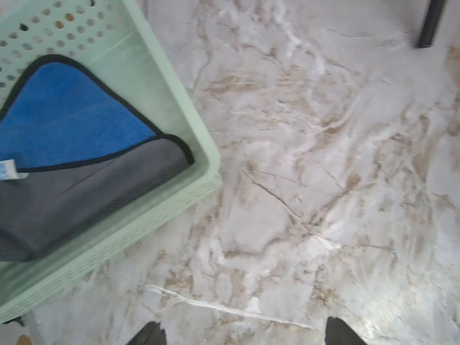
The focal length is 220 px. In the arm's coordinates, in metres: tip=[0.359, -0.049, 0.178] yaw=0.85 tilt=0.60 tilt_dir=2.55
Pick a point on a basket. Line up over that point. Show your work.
Basket: pixel (101, 31)
Going straight down, the gripper lands at: (259, 268)
Gap right in the picture ≈ -0.186 m
Gap up in the picture ≈ 0.266 m
Picture right, in the arm's axes = (cos(yaw), sin(yaw)) = (cos(0.85), sin(0.85)) = (0.660, 0.751)
Picture up, in the arm's axes = (-sin(yaw), cos(yaw)) = (-0.751, 0.660)
Move = gap right × picture right + gap up × picture up = -0.186 × (0.660, 0.751) + 0.266 × (-0.751, 0.660) = (-0.323, 0.036) m
Target = tip + move = (0.359, -0.049) + (-0.323, 0.036) = (0.036, -0.013) m
Distance to move = √((-0.323)² + 0.036²) = 0.325 m
Already lined up (within 0.02 m)? 0.325 ≥ 0.02, so no
